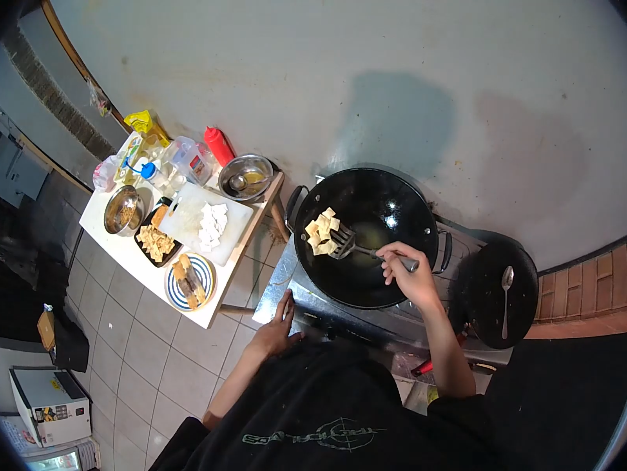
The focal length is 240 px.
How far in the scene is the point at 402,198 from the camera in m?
0.55

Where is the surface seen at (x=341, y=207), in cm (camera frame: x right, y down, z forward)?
(6.7, -6.8, 57.8)

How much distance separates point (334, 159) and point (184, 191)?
1.669 ft

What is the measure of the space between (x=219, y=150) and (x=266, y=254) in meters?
0.85

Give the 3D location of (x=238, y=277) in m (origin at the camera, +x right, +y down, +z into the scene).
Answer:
(-0.480, 0.268, 1.486)

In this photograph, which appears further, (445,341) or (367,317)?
(367,317)

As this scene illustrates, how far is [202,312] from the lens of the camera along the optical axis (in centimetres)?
68.5

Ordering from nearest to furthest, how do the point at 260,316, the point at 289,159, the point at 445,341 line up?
the point at 445,341 < the point at 260,316 < the point at 289,159

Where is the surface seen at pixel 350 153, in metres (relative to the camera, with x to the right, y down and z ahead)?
(0.097, -0.213, 0.600)

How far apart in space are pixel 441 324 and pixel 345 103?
0.46m

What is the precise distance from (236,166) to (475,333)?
0.90 meters

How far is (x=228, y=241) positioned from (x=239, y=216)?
0.08 meters

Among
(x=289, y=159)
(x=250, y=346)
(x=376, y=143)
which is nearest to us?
(x=250, y=346)

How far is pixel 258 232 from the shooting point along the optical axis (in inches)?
60.68

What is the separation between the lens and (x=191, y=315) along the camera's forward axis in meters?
0.68

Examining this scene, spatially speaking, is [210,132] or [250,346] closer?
[250,346]

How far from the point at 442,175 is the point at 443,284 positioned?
11.05 inches

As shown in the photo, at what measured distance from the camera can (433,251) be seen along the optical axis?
487 millimetres

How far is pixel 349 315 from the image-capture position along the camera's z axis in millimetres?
546

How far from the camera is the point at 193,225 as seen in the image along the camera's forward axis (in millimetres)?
684

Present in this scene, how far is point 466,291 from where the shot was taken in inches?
20.67

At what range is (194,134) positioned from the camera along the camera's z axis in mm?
816
